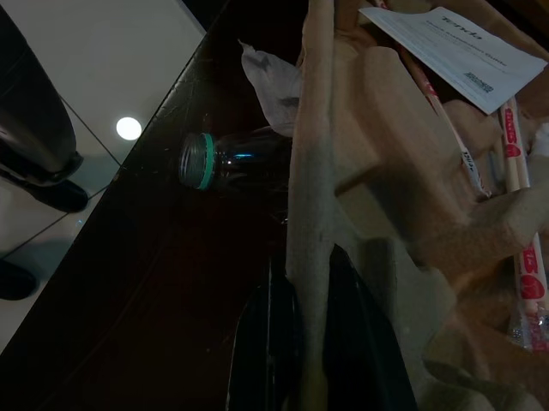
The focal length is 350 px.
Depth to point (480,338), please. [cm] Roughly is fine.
13 cm
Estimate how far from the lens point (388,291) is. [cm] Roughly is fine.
9 cm
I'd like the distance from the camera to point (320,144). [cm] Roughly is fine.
10 cm
